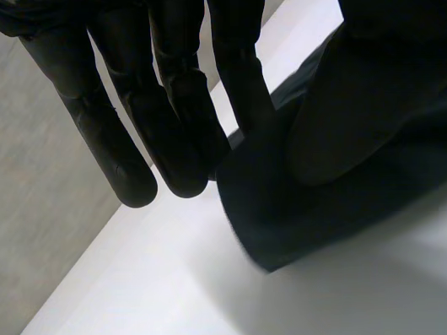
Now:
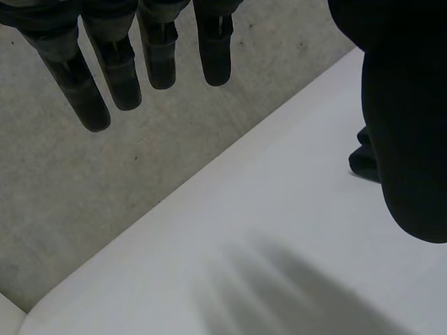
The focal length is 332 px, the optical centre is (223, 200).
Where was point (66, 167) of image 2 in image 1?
[4, 174]
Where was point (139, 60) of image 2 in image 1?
hidden
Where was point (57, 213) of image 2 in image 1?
[9, 233]
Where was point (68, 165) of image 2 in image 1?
[7, 172]
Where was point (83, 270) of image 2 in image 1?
[60, 291]
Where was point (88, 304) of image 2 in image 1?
[75, 330]
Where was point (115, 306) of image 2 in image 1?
[113, 323]
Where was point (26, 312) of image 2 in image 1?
out of view
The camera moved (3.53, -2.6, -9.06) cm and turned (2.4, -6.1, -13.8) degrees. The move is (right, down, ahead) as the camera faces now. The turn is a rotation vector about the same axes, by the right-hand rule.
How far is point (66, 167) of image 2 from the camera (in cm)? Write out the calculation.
In image 1: (4, 174)
Lens distortion: small
With the camera's turn undone = (4, 174) rotated by (-2.4, 6.1, 13.8) degrees = (62, 145)
Parallax in y = 145 - 167 = -22 px
Pixels from centre = 145 - 200 = -55 px
Depth = (focal length * move down - pixels from centre * move ahead) / parallax = (332 * (-2.6) - (-55) * (-9.06)) / (-22) = (-863.2 - 498.3) / (-22) = -1361.5 / (-22) = 61.9 cm
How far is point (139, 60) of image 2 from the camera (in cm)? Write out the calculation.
In image 1: hidden, so can't triangulate
Depth by eye: about 61.4 cm
